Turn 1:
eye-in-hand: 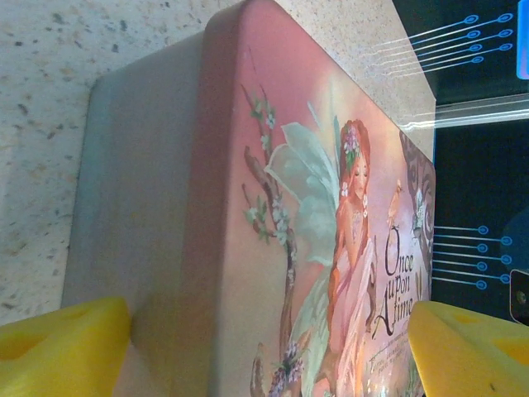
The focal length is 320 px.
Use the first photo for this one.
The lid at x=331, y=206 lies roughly 42 mm from the fingertips.
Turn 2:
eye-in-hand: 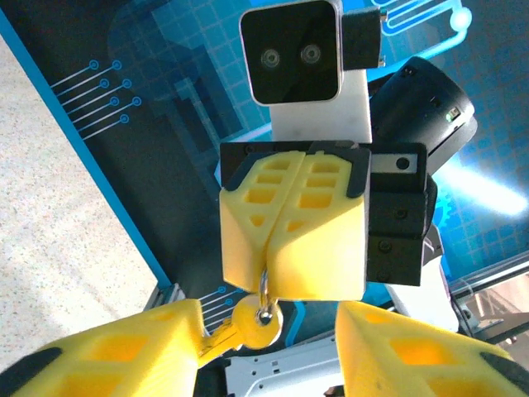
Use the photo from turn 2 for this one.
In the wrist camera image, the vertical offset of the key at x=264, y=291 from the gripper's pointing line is 9 mm up.
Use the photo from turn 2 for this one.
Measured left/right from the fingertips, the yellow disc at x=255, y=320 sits 4 mm left.
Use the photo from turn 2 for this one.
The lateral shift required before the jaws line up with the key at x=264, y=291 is 1 mm left.
